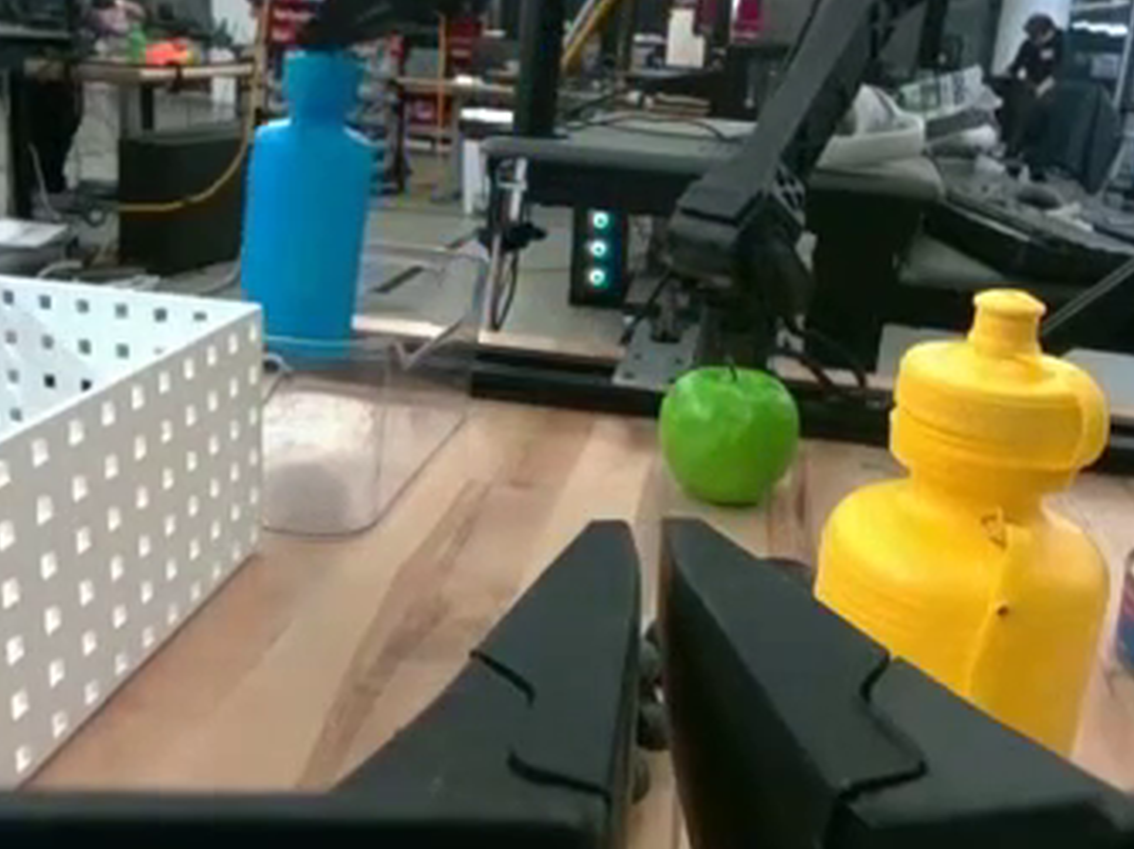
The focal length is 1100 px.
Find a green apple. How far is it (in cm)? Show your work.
Position in the image: (724, 409)
Edges: (660, 436), (796, 436)
Span in pixels = 796 − 660 = 136 px
Real span ≈ 7.6 cm
Depth = focal length × real span ÷ span in pixels = 1100 × 7.6 ÷ 136 = 61.5 cm
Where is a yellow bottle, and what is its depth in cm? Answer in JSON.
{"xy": [959, 572], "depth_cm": 26.3}
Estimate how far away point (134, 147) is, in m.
4.470
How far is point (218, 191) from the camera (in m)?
4.656
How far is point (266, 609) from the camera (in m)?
0.485
